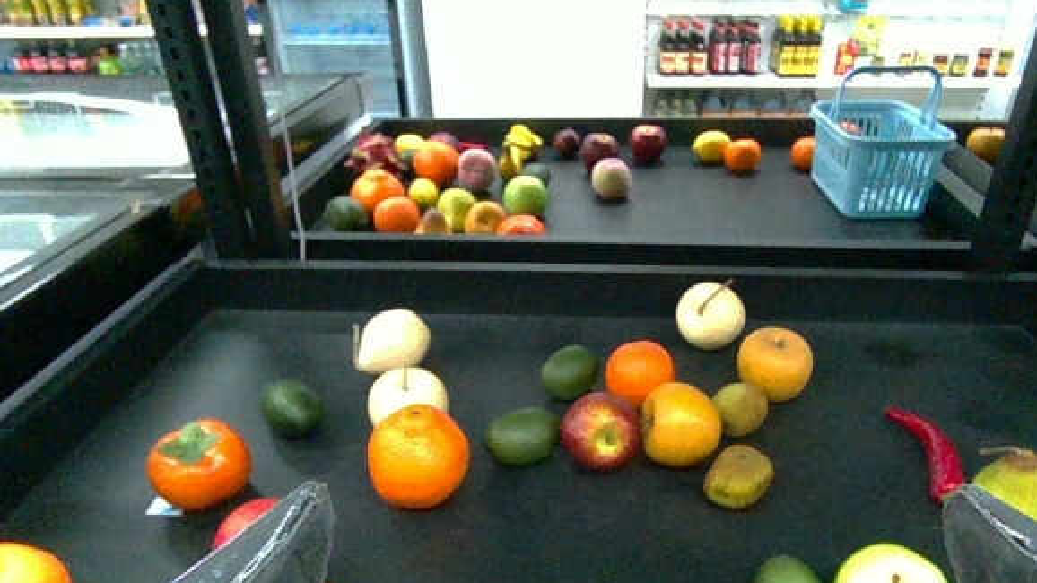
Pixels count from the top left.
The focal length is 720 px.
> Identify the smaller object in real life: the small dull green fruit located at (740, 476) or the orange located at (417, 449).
the small dull green fruit
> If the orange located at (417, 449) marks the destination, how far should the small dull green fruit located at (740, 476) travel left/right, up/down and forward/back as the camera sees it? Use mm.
left 306 mm, then up 29 mm, then back 23 mm
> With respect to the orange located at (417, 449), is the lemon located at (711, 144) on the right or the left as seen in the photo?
right
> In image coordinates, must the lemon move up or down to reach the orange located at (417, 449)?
down
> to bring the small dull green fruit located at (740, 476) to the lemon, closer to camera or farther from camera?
farther
